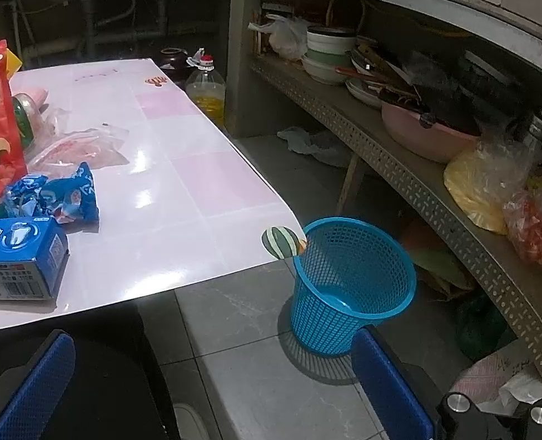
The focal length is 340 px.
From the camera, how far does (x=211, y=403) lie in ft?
1.89

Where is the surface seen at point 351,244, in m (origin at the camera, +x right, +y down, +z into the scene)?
(0.180, 0.051, 0.746)

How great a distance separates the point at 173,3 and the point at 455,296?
5.180 feet

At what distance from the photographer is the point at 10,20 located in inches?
41.51

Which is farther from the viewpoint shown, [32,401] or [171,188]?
[171,188]

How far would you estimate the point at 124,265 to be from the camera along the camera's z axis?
0.705 ft

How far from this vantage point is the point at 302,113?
4.625 ft

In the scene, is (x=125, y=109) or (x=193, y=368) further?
(x=193, y=368)

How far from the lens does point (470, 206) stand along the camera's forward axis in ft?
1.77

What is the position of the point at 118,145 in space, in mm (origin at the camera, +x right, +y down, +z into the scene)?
(-160, -82, 335)

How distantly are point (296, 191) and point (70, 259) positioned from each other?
963mm

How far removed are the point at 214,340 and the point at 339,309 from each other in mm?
291

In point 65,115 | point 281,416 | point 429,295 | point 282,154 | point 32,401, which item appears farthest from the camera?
point 282,154

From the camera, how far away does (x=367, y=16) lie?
1169mm

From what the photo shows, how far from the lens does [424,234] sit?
820 mm

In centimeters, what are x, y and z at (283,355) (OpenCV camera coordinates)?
(3.4, 28.4, 68.5)

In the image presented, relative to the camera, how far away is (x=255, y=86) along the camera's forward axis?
4.085ft

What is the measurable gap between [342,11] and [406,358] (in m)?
1.20

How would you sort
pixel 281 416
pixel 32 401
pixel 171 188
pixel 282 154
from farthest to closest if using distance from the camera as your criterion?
pixel 282 154 > pixel 281 416 > pixel 171 188 > pixel 32 401

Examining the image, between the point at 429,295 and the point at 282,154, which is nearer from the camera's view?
the point at 429,295

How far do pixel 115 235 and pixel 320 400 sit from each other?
1.849 ft

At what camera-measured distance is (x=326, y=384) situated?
0.65 metres

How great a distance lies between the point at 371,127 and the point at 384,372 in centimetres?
73.4
